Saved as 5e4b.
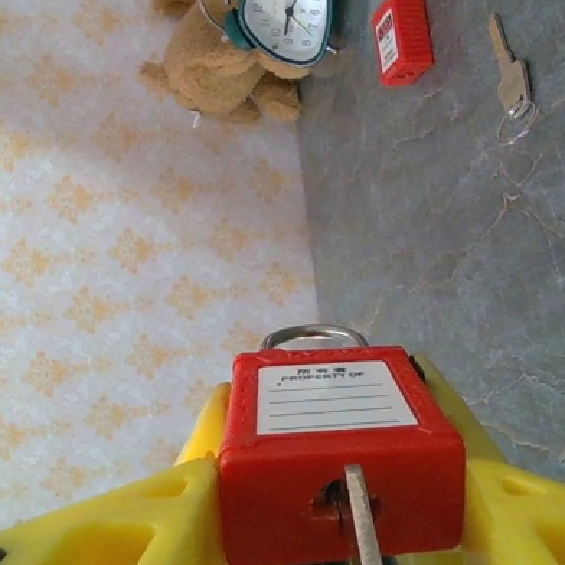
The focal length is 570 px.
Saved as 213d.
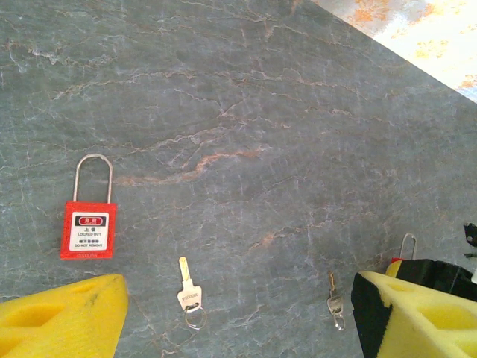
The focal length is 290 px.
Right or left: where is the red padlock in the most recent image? left
